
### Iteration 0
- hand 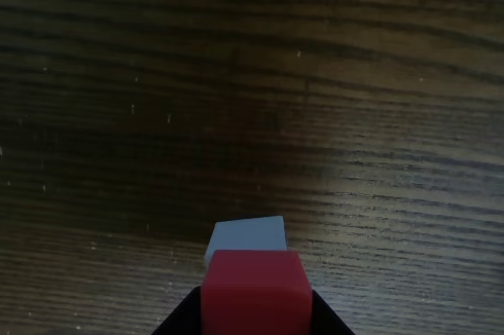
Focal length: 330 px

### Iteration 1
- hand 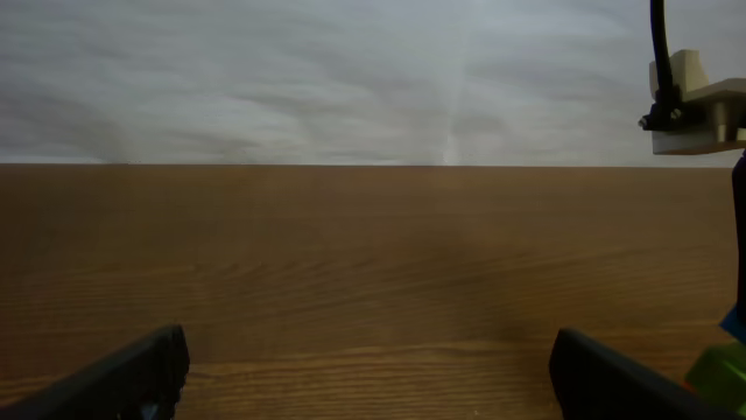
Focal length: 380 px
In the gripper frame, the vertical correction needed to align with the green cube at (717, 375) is 11.0 cm down.
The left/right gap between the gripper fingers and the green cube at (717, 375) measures 20.1 cm to the right.
